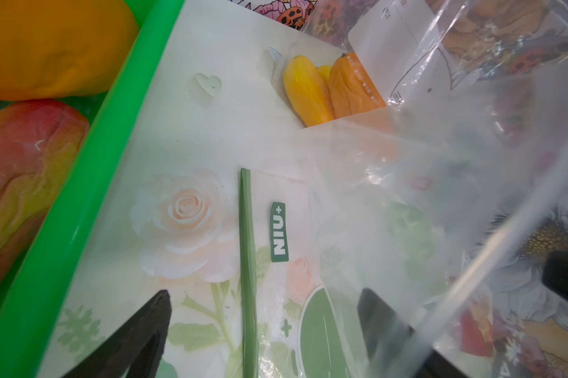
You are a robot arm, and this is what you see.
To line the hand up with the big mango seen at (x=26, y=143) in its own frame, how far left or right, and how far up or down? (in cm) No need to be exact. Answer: Left by 14 cm, up by 5 cm
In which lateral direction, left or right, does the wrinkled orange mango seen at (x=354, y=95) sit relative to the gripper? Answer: Right
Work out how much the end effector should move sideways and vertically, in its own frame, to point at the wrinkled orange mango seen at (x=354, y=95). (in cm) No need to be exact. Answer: Right by 11 cm, up by 6 cm
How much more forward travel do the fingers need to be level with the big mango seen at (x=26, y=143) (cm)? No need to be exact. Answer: ~6 cm
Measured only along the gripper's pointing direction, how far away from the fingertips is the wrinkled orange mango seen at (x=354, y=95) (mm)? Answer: ~232 mm
